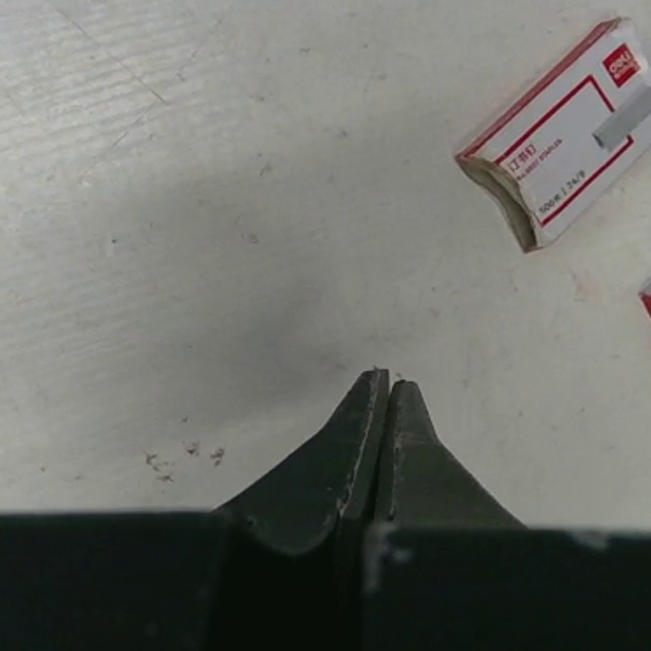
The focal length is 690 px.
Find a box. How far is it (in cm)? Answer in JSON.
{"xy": [578, 130], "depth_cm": 21.2}
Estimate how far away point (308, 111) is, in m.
0.195
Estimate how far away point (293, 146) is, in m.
0.195
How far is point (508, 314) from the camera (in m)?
0.230
